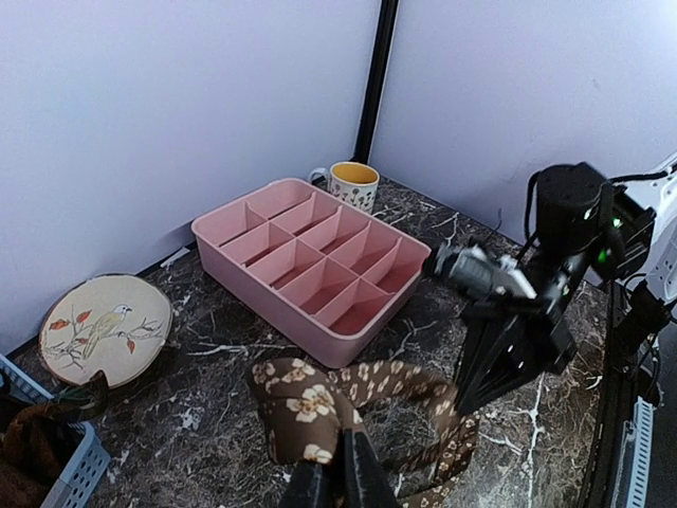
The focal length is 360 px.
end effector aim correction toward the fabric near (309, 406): Left: 8 millimeters / up: 11 millimeters.
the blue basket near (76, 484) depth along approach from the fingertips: 69 millimeters.
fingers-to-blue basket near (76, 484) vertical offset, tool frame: Down: 214 millimeters.
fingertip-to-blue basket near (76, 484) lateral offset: Left: 248 millimeters.
